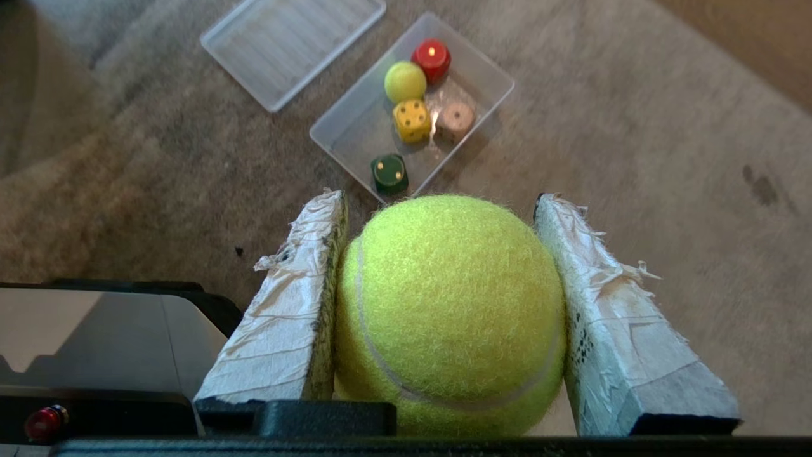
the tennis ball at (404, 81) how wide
6.4 centimeters
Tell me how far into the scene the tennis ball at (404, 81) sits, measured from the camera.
62.1 centimeters
